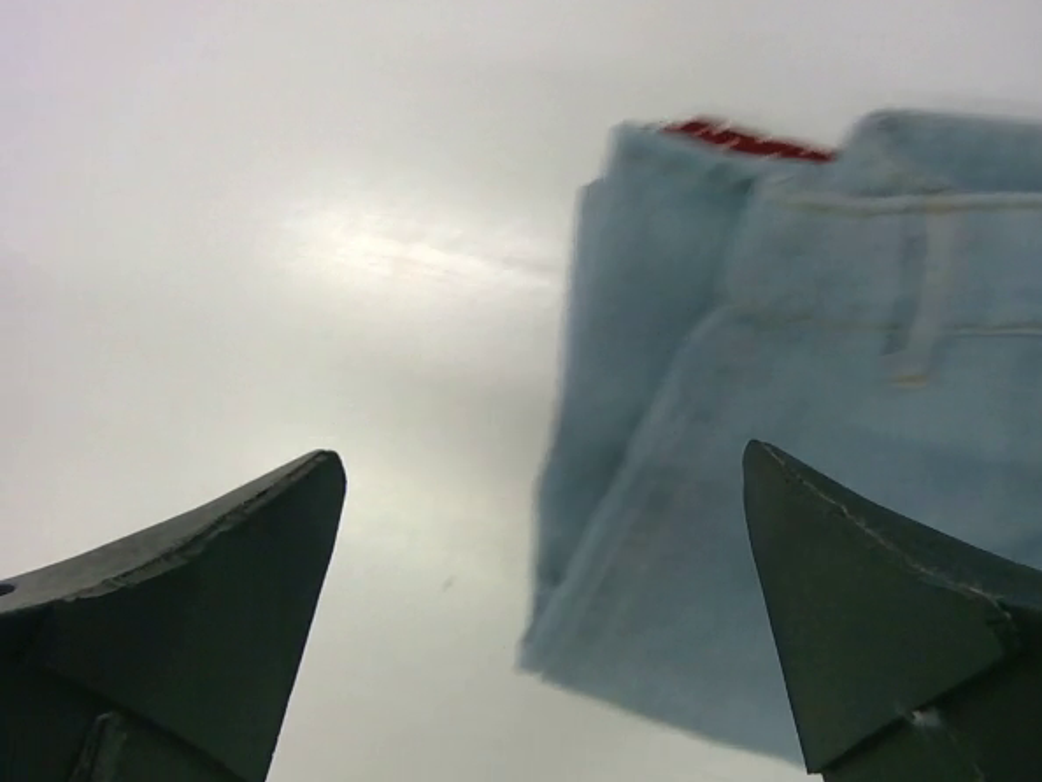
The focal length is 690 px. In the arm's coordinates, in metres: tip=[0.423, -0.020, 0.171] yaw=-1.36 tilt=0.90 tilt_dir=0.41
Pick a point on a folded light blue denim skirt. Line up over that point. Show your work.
Folded light blue denim skirt: at (844, 386)
Where the gripper would land: (621, 424)
Gap right in the picture ≈ 0.080 m
Gap up in the picture ≈ 0.015 m
Picture right, in the arm's axes = (cos(yaw), sin(yaw)) = (cos(-1.36), sin(-1.36)) = (0.209, -0.978)
Picture up, in the arm's axes = (-sin(yaw), cos(yaw)) = (0.978, 0.209)
Move = gap right × picture right + gap up × picture up = 0.080 × (0.209, -0.978) + 0.015 × (0.978, 0.209) = (0.031, -0.075) m
Target = tip + move = (0.423, -0.020) + (0.031, -0.075) = (0.454, -0.095) m
Length of the move = √(0.031² + (-0.075)²) = 0.081 m
Lined up to begin with (within 0.02 m)? 0.081 ≥ 0.02, so no
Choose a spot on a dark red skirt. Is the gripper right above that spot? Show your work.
Dark red skirt: at (746, 134)
Where the gripper would land: (621, 424)
Gap right in the picture ≈ 0.047 m
Gap up in the picture ≈ 0.114 m
Picture right, in the arm's axes = (cos(yaw), sin(yaw)) = (cos(-1.36), sin(-1.36)) = (0.209, -0.978)
Picture up, in the arm's axes = (-sin(yaw), cos(yaw)) = (0.978, 0.209)
Move = gap right × picture right + gap up × picture up = 0.047 × (0.209, -0.978) + 0.114 × (0.978, 0.209) = (0.121, -0.022) m
Target = tip + move = (0.423, -0.020) + (0.121, -0.022) = (0.544, -0.042) m
Length of the move = √(0.121² + (-0.022)²) = 0.123 m
Lined up (within 0.02 m)? 0.123 ≥ 0.02, so no
